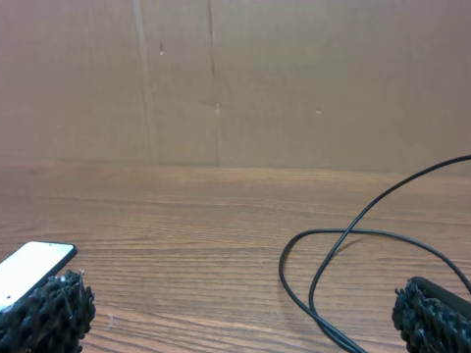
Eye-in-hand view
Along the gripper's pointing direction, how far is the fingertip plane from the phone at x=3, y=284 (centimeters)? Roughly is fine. Looking down the gripper's axis, the fingertips are behind the phone at x=3, y=284 by 19 cm.
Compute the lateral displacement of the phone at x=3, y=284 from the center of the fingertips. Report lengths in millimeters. I need to move sideways to line up with the phone at x=3, y=284, and the move is 274 mm left.
